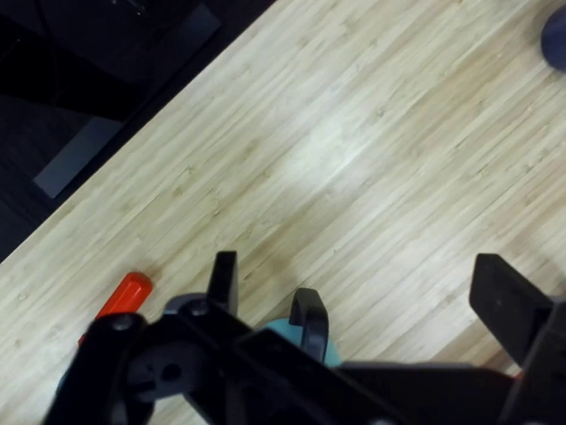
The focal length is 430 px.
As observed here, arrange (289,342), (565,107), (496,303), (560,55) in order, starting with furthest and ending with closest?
(565,107)
(560,55)
(496,303)
(289,342)

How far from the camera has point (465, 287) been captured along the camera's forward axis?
40.2cm

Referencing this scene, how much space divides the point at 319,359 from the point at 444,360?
0.18 meters

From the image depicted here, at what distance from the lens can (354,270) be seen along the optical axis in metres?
0.39

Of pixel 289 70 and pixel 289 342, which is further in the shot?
pixel 289 70

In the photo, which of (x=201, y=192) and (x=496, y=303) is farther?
(x=201, y=192)

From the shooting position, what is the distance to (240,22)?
113.4 cm

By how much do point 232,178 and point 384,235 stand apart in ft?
0.48

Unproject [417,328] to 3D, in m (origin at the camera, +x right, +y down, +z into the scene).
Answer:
(0.125, 0.109, 0.406)

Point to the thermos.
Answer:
[282,327]

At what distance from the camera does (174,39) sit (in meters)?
1.12

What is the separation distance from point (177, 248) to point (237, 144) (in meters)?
0.11

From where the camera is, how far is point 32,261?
1.249 ft

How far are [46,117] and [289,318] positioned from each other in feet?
3.50

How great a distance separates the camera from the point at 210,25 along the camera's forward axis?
3.682 ft

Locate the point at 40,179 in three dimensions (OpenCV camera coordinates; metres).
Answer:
(-0.651, -0.090, 1.159)

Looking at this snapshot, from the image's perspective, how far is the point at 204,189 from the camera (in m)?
0.38

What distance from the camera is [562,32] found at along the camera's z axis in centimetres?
34.8
